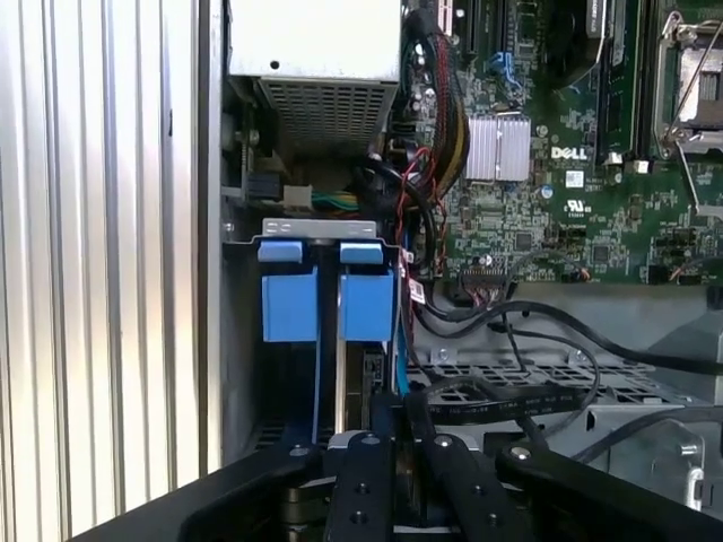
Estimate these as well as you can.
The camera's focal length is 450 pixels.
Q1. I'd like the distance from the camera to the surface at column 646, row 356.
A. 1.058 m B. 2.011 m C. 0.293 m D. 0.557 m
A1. C

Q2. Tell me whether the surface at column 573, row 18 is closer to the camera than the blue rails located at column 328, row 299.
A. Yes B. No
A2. B

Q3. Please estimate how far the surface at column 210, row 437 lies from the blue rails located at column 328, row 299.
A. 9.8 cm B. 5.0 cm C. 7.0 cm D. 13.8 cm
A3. C

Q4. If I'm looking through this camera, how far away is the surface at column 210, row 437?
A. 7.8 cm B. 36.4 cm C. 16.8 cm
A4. C

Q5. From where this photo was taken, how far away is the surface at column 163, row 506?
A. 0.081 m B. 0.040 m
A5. A

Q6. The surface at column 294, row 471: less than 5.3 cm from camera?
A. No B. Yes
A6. A

